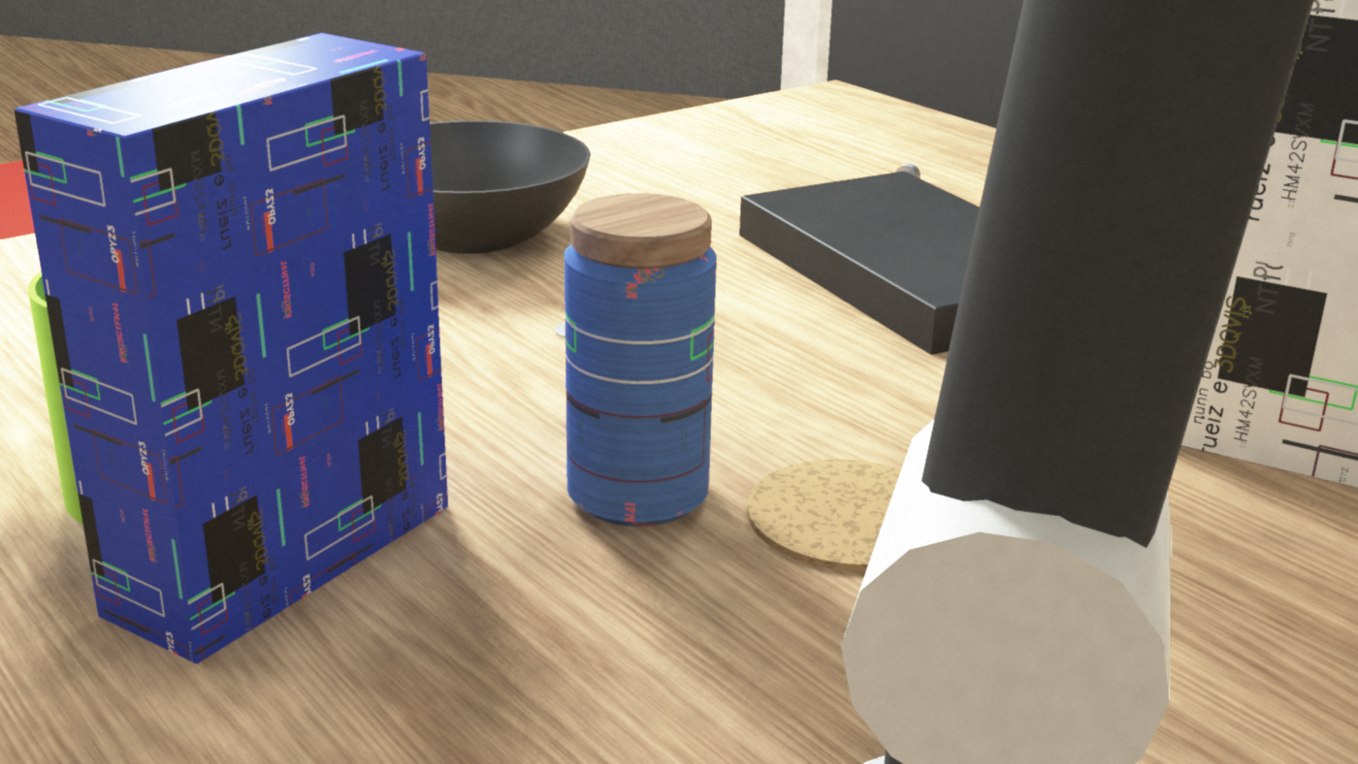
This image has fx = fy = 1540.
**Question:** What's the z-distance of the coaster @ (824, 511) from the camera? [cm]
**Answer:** 74.7 cm.

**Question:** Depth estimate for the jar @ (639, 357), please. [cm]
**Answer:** 69.4 cm.

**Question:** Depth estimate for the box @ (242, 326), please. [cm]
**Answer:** 60.4 cm.

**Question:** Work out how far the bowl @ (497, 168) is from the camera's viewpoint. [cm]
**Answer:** 114.8 cm.

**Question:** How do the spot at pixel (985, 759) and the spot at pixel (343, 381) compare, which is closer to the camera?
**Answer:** The spot at pixel (985, 759).

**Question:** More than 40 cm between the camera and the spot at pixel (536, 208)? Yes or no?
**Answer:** Yes.

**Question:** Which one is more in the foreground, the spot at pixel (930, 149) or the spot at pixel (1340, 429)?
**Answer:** The spot at pixel (1340, 429).

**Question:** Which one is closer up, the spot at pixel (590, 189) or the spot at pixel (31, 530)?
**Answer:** The spot at pixel (31, 530).

